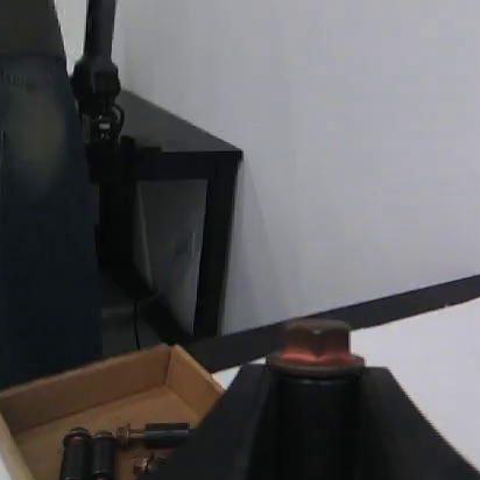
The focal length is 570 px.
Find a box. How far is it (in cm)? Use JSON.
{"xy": [142, 387], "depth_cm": 51.9}
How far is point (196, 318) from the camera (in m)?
1.62
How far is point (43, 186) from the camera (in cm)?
98.3
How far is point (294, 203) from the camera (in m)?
1.28
